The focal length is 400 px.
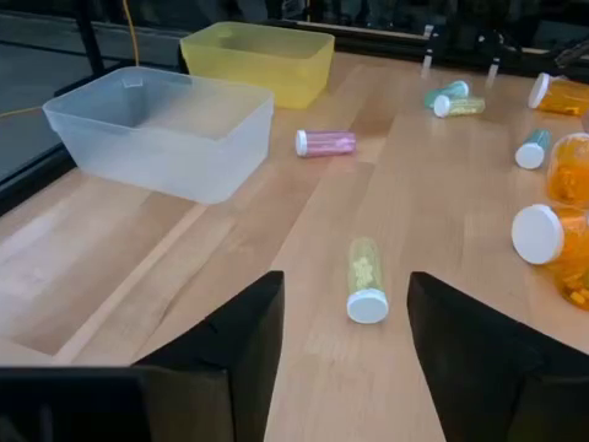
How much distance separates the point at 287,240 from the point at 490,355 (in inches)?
10.66

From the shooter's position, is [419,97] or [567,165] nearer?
[567,165]

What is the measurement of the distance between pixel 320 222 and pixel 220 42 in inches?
15.60

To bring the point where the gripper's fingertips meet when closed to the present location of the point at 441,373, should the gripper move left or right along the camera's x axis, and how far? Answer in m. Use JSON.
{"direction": "right", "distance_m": 0.017}

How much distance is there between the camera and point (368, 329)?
265 millimetres

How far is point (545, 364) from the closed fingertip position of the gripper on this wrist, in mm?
56

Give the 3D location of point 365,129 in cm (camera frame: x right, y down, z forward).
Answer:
(8.8, -11.3, 49.1)

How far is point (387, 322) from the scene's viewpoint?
270 millimetres

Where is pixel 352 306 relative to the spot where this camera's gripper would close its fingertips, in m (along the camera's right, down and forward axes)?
(0.024, 0.036, 0.150)

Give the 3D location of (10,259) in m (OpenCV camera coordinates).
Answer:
(-0.220, 0.030, 0.313)

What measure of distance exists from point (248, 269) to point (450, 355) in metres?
0.239

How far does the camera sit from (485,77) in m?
0.638

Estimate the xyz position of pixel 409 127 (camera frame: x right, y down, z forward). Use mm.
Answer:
(145, -118, 496)

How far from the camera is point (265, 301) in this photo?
8.6cm

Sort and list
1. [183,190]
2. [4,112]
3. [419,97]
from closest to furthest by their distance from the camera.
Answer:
[183,190] < [419,97] < [4,112]

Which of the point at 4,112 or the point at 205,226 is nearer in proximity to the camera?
the point at 205,226

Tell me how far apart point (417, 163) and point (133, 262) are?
300 mm

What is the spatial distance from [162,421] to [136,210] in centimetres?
34.6

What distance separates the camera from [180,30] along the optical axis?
3.467 m

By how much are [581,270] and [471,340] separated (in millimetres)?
269

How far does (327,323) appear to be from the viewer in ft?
0.884

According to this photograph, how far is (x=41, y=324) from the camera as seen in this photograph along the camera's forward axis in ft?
0.880

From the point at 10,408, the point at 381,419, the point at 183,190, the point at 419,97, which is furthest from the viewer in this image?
the point at 419,97

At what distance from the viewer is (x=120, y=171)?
38.4cm

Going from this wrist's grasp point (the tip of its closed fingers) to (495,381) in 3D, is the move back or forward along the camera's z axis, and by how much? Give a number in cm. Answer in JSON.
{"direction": "back", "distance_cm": 4.5}

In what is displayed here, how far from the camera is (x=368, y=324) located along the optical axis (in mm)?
269

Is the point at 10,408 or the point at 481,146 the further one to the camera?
the point at 481,146
